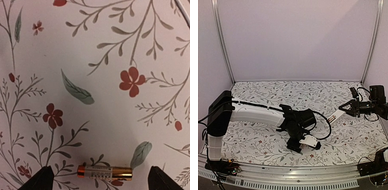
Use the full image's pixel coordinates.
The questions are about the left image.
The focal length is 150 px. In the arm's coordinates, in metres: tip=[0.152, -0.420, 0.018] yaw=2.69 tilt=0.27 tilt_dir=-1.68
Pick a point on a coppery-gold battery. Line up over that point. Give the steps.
Coppery-gold battery: at (104, 172)
Spot straight below the gripper: (102, 162)
Error right in the image ≈ 0.002 m
Error up in the image ≈ -0.006 m
Image right, in the arm's axes = (cos(yaw), sin(yaw)) = (cos(2.69), sin(2.69)) = (-0.900, 0.436)
Image up, in the arm's axes = (-sin(yaw), cos(yaw)) = (-0.436, -0.900)
Move = error right × image right + error up × image up = 0.002 × (-0.900, 0.436) + (-0.006) × (-0.436, -0.900) = (0.001, 0.006) m
New position = tip + move = (0.152, -0.420) + (0.001, 0.006) = (0.153, -0.414) m
Length of the move = √(0.001² + 0.006²) = 0.006 m
Lined up before the move (within 0.02 m)? 0.006 < 0.02, so yes
